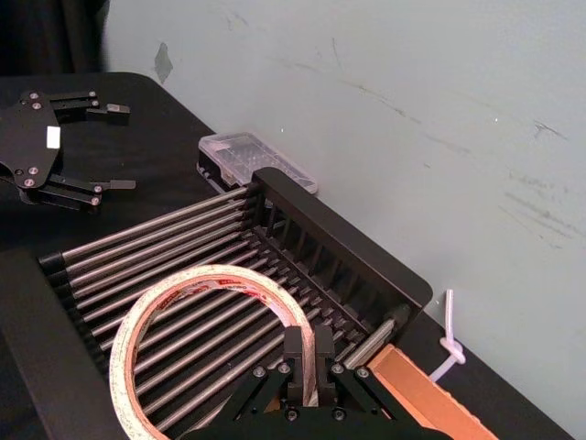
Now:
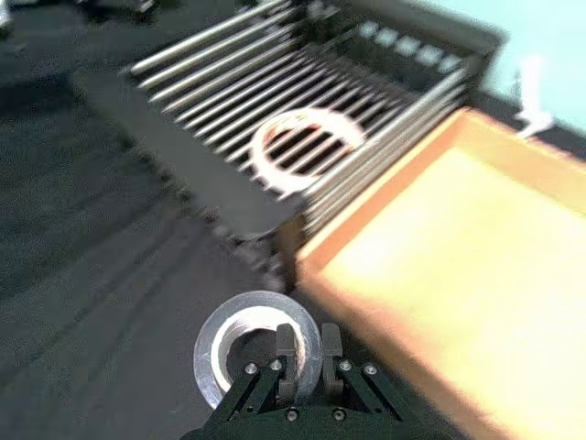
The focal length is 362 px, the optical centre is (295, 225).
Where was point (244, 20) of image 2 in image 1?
[195, 211]
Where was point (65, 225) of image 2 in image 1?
out of view
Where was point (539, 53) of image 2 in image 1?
[458, 290]
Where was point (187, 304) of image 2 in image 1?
out of view
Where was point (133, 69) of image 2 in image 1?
[59, 257]
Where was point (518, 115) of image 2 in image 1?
[439, 340]
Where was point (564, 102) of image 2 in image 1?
[478, 336]
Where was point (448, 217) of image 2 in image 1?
out of view
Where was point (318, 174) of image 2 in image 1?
hidden
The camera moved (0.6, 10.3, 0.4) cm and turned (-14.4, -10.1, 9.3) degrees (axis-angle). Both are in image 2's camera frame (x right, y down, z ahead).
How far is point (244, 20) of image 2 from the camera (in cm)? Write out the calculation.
In image 1: (195, 211)
Lens distortion: small
Without the rotation = (195, 211) rotated by (14.4, 10.1, -9.3) degrees = (250, 131)
Disparity in y = 131 - 20 = 111 px
Pixels from centre = 131 - 225 = -94 px
Depth = (focal length × move down - pixels from centre × move ahead) / disparity = (362 × 10.3 - (-94) × 0.4) / 111 = (3728.6 - (-37.6)) / 111 = 3766.2 / 111 = 33.9 cm
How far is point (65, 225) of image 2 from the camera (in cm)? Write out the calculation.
In image 1: out of view, so can't triangulate
Estimated depth ≈ 29.3 cm
